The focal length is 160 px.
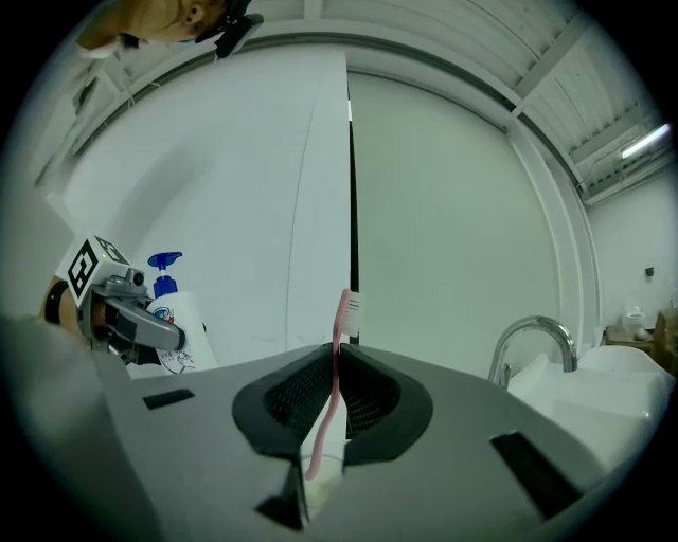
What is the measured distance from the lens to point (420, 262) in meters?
0.452

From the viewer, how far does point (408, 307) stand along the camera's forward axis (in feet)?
1.376

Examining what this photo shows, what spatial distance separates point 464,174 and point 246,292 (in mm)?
915

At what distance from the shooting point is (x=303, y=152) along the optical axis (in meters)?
0.292

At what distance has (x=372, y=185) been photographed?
1.599 ft

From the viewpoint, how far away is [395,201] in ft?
1.592

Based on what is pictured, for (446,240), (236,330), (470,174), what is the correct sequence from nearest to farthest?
(236,330) → (446,240) → (470,174)

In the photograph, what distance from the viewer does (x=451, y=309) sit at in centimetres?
43.3

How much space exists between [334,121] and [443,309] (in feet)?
1.987

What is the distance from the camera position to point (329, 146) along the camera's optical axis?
29.8 centimetres

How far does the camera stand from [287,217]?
0.263 m

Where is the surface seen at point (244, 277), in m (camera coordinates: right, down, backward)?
(-0.154, 0.015, -0.239)

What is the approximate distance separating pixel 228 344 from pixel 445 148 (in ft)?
3.466

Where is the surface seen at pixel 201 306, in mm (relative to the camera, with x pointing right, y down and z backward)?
(-235, 65, -222)

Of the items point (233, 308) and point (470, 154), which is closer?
point (233, 308)

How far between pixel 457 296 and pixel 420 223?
0.268 metres

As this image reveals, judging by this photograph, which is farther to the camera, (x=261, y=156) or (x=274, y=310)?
(x=261, y=156)
